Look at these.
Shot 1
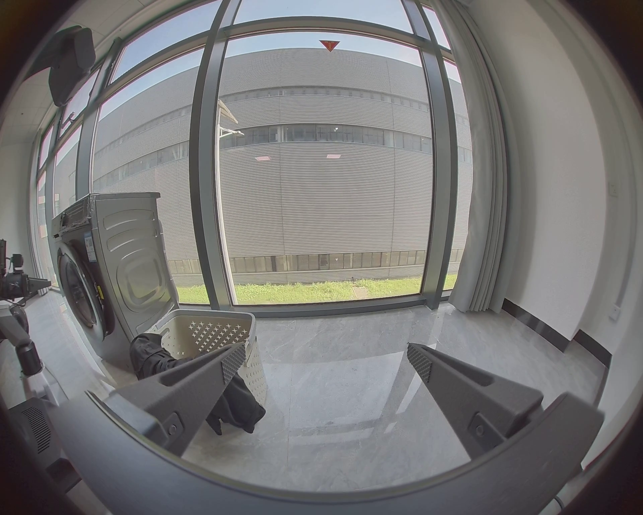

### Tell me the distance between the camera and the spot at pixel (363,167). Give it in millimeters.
951

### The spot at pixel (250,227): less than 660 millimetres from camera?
no

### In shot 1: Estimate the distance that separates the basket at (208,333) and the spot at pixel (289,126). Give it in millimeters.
1103

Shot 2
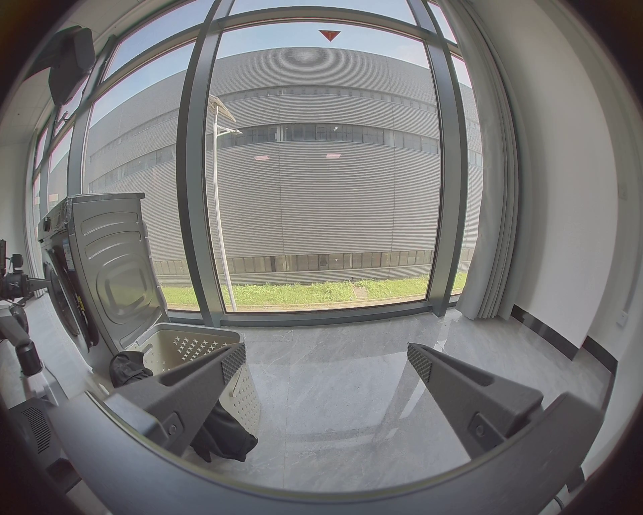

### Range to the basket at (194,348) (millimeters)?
480

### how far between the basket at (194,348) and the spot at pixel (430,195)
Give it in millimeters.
1404

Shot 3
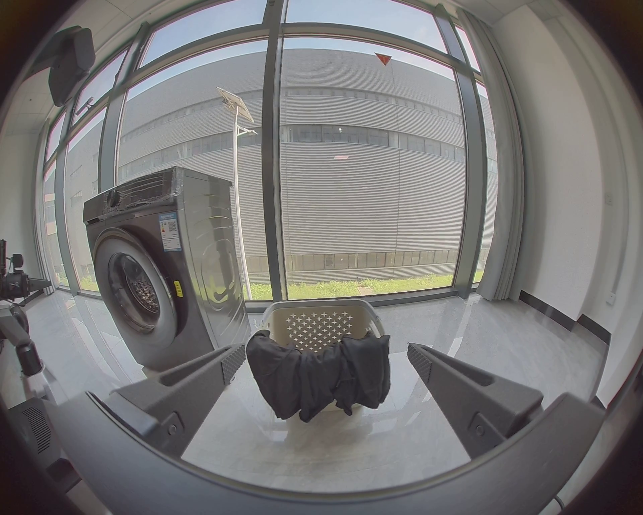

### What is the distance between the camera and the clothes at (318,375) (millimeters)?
385

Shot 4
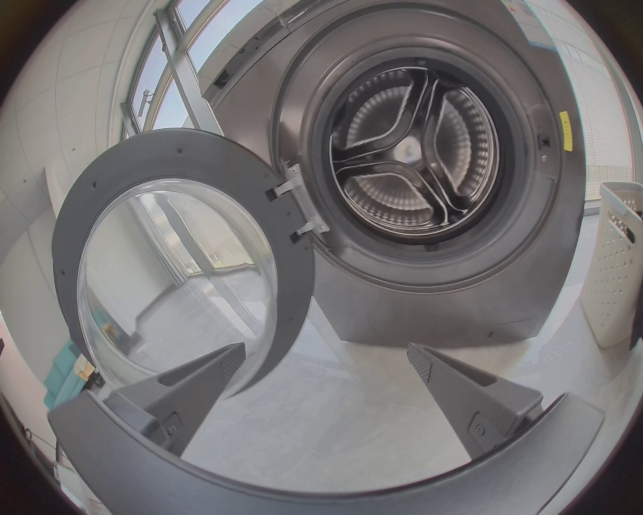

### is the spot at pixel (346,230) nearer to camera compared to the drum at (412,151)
yes

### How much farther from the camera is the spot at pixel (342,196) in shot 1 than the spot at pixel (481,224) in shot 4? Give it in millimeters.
785

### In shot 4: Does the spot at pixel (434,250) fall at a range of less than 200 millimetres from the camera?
no

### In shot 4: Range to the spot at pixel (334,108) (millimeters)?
195

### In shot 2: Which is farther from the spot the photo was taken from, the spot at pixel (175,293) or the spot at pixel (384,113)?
spot at pixel (175,293)

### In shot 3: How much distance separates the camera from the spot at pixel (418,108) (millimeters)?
889

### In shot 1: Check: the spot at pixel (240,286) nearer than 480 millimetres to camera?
no

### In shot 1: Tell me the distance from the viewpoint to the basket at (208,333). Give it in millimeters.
575

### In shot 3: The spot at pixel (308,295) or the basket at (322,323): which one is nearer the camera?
basket at (322,323)

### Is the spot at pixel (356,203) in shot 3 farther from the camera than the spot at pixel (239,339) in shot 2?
yes

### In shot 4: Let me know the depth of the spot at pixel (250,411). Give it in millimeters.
435

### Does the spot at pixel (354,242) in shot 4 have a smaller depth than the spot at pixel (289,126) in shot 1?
yes

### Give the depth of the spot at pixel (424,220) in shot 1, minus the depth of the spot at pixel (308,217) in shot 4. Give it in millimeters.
789

